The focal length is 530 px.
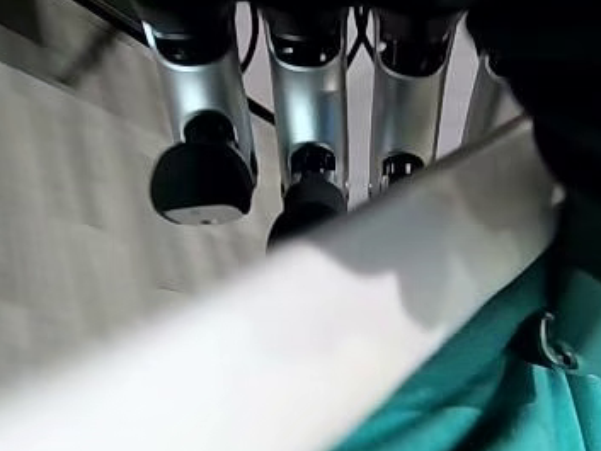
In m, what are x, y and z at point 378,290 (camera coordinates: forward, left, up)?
(0.077, -0.011, -0.010)

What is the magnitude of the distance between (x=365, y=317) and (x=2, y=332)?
3.143 feet

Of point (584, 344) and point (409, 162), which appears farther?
point (409, 162)

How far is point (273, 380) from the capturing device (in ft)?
0.23

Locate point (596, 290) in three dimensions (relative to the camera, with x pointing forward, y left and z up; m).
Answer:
(0.079, -0.047, -0.010)

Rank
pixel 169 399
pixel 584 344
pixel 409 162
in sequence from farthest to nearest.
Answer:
pixel 409 162, pixel 584 344, pixel 169 399

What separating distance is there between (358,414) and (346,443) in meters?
0.01

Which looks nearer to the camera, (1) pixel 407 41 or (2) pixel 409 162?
(1) pixel 407 41

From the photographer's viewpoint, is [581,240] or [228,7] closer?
[581,240]

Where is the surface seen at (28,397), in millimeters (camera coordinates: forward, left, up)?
(62, 29, -19)

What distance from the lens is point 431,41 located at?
107 mm

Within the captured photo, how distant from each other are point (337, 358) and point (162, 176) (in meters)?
0.09

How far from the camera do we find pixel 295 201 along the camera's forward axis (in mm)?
150

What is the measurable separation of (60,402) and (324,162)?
10.3cm

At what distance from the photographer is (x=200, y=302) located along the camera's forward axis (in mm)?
73

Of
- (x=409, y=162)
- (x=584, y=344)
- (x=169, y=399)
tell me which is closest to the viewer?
(x=169, y=399)

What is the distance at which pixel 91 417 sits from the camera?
0.201 feet

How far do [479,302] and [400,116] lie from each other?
65mm

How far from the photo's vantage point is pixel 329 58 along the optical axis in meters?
0.13

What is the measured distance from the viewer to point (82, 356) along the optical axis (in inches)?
2.65

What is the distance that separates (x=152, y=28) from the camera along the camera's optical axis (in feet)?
0.37

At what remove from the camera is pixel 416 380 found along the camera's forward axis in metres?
0.09
